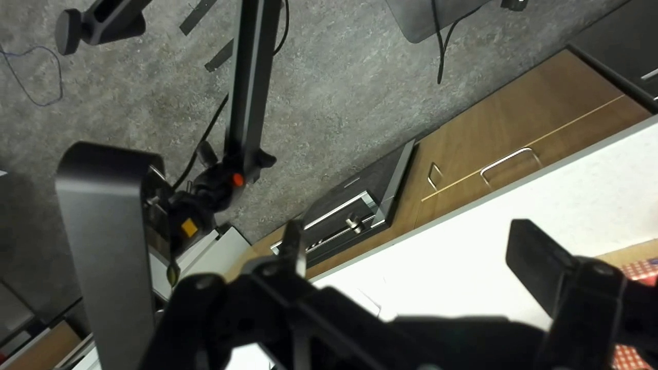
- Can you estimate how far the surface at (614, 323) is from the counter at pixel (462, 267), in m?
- Around 0.725 meters.
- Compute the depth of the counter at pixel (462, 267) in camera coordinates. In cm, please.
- Around 76.9 centimeters.
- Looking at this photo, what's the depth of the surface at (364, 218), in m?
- Around 1.080 meters.
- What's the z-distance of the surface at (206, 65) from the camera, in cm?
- Around 188.7 centimeters.
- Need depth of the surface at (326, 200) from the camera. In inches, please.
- Around 64.4 inches.
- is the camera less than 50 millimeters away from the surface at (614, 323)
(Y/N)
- N.
